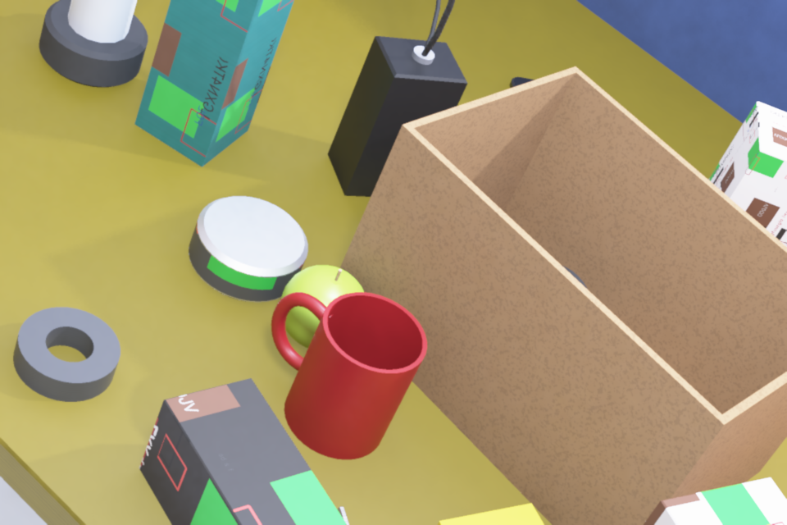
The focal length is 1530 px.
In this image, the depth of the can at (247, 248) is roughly 111.6 cm.
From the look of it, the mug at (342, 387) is 100.2 cm from the camera.
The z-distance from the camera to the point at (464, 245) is 104.8 cm.
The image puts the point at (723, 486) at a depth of 110.5 cm.
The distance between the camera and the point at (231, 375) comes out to 106.9 cm.
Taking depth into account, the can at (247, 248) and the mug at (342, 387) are 16.3 cm apart.
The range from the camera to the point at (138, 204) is 116.4 cm.
